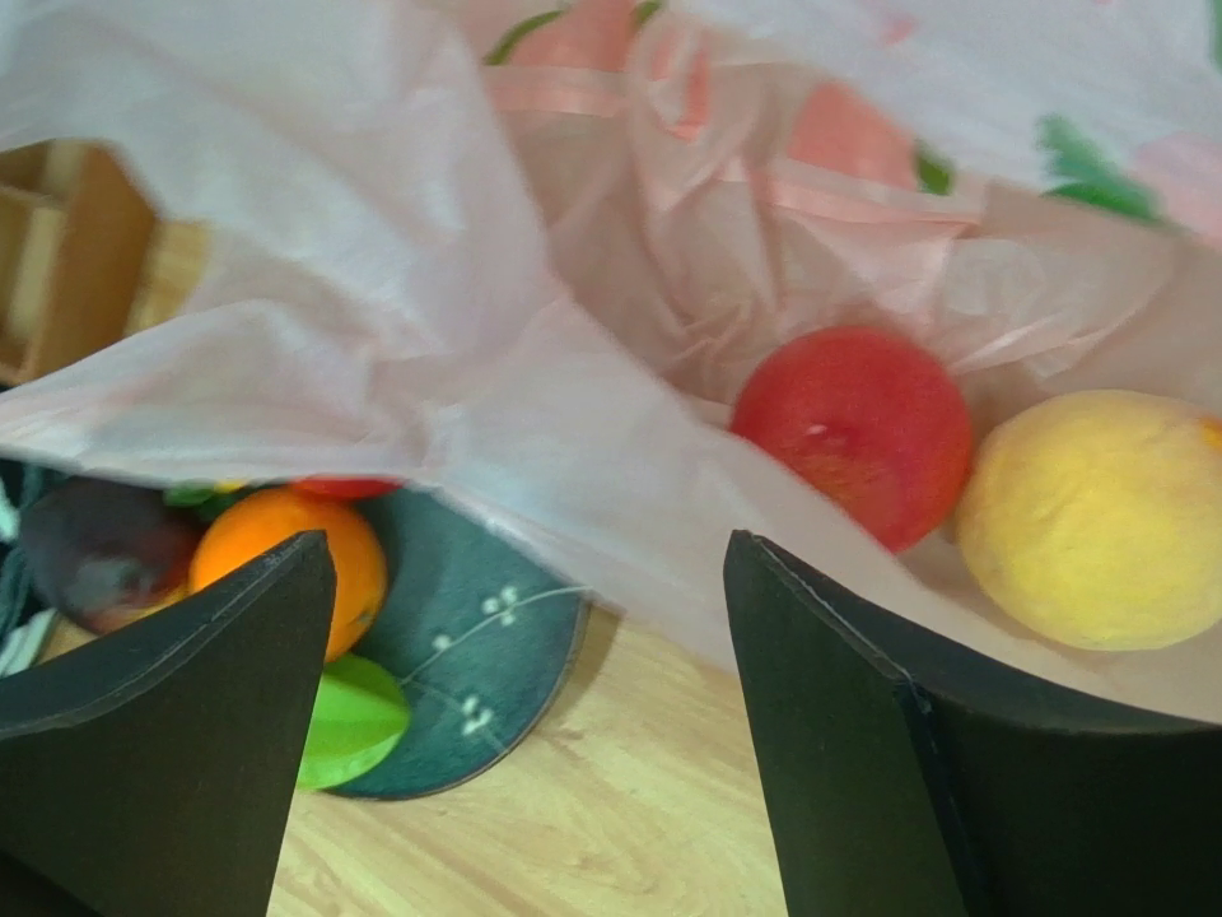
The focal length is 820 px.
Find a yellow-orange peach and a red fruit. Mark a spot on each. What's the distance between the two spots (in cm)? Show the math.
Yellow-orange peach: pixel (1115, 516), depth ≈ 22.3 cm
Red fruit: pixel (854, 431), depth ≈ 24.9 cm
Difference in the image plane ≈ 6.6 cm
Depth difference = 24.9 − 22.3 = 2.6 cm
Straight-line distance = √(difference in the image plane² + depth difference²) = √(6.6² + 2.6²) = 7.1 cm
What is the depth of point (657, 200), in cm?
34.3
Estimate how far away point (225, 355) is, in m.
0.194
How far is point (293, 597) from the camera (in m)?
0.122
